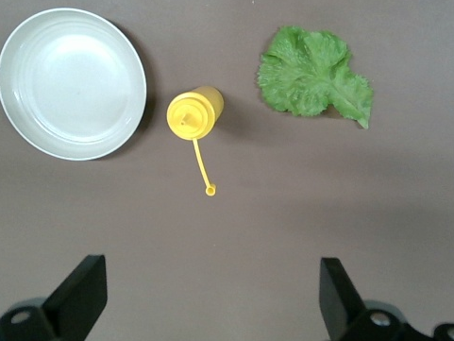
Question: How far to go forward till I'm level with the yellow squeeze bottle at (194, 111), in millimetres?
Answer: approx. 191 mm

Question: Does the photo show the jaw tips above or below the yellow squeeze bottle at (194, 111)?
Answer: below

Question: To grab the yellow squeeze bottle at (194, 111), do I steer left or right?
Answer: left

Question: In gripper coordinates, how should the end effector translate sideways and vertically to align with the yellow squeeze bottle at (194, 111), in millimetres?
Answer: left: 30 mm, up: 58 mm

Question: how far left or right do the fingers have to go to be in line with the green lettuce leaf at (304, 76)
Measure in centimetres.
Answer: right: 10 cm

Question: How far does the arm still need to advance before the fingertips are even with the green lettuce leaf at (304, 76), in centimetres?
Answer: approx. 32 cm

